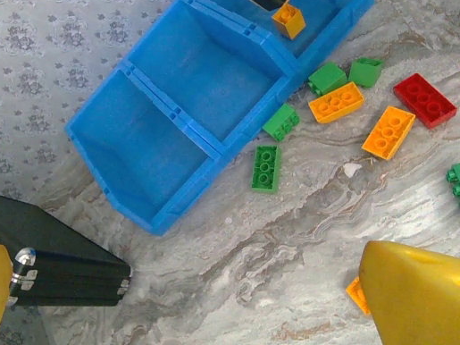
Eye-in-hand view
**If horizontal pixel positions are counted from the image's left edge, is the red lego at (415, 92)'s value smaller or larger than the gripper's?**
Larger.

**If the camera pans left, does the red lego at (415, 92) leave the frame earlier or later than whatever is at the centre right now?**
Earlier.

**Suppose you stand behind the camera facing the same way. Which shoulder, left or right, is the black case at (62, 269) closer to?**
Left.

